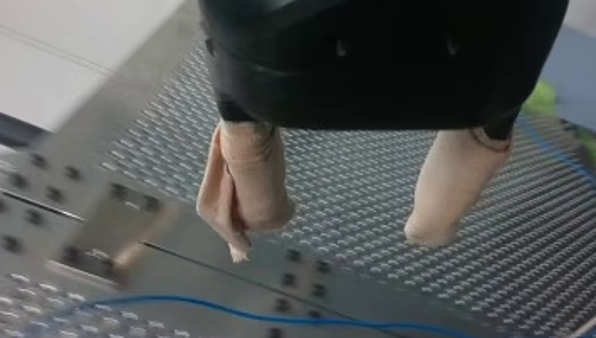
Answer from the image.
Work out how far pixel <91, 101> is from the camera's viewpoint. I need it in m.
Approximately 0.545 metres
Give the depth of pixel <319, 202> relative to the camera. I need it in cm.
Approximately 56.4 centimetres
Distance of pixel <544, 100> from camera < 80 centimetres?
No
